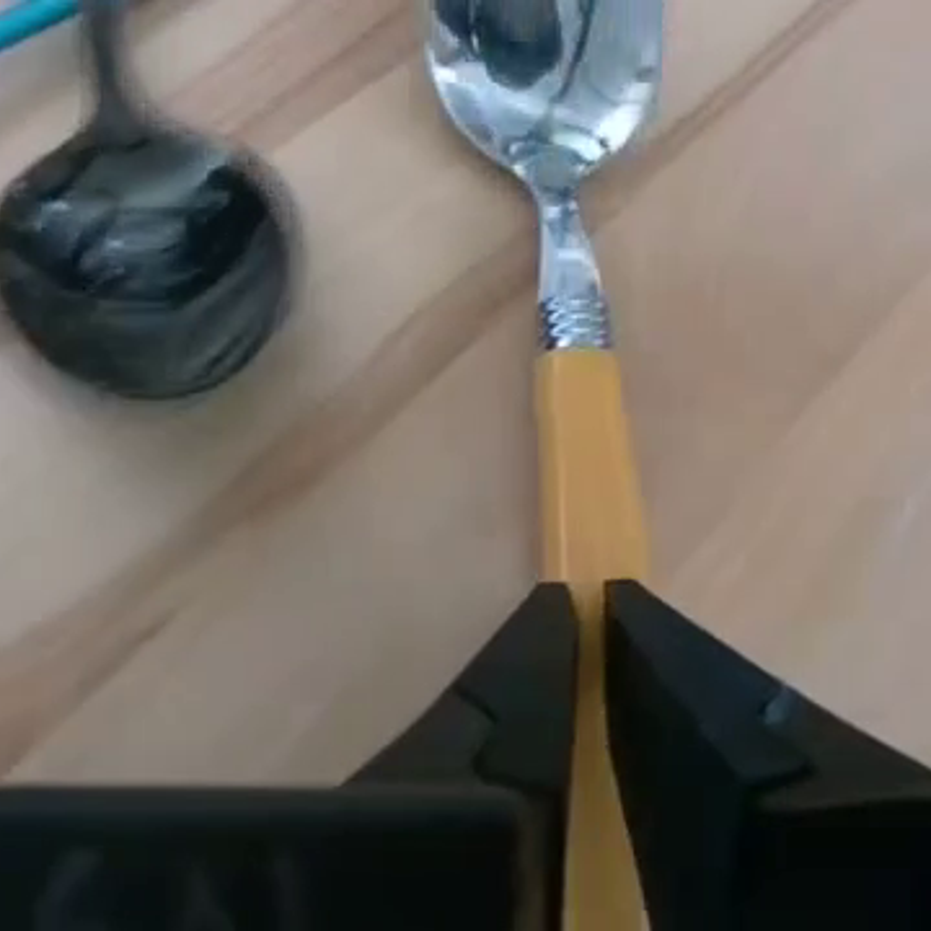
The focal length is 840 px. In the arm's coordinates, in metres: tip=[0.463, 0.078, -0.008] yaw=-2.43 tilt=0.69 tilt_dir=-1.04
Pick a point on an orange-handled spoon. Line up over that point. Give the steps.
Orange-handled spoon: pixel (572, 389)
Spot straight below the gripper: (580, 611)
Gap right in the picture: about -0.003 m
Gap up in the picture: about 0.026 m
Picture right, in the arm's axes = (cos(yaw), sin(yaw)) = (cos(-2.43), sin(-2.43)) = (-0.757, -0.653)
Picture up, in the arm's axes = (-sin(yaw), cos(yaw)) = (0.653, -0.757)
Move = gap right * picture right + gap up * picture up = -0.003 * (-0.757, -0.653) + 0.026 * (0.653, -0.757) = (0.019, -0.018) m
Goal = tip + move = (0.463, 0.078) + (0.019, -0.018) = (0.482, 0.060) m
Length of the move = sqrt(0.019^2 + (-0.018)^2) = 0.026 m
Lined up before moving (within 0.02 m)? 0.026 >= 0.02, so no
